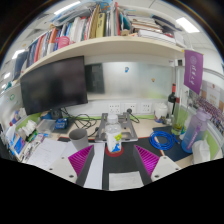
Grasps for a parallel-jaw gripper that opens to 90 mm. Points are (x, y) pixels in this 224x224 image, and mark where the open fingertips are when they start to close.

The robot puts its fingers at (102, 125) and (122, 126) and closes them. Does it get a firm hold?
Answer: No

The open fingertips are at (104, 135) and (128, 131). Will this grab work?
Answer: No

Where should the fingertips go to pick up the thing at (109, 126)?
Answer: [[103, 122], [122, 124]]

